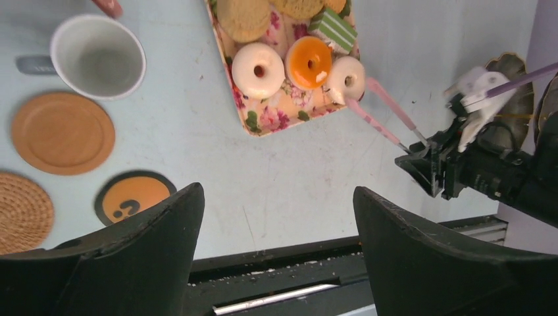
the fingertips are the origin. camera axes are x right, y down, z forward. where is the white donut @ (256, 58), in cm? (-2.7, -14.1, 20.0)
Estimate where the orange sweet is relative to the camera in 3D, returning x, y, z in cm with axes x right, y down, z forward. (3.7, -13.7, 37.6)
